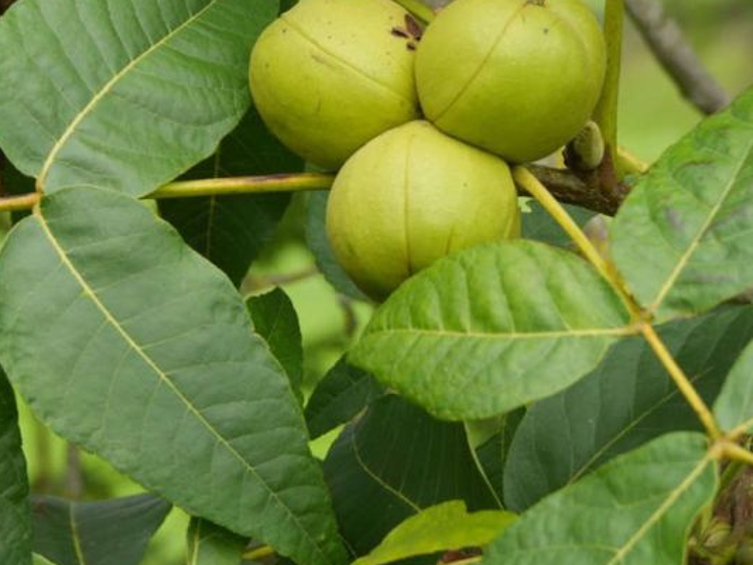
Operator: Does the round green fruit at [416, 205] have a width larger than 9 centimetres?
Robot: no
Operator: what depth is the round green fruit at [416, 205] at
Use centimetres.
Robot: 39 centimetres, roughly.
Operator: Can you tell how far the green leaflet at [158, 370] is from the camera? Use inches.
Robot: About 15 inches from the camera.
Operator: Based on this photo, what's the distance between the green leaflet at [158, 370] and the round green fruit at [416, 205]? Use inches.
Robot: That's roughly 2 inches.
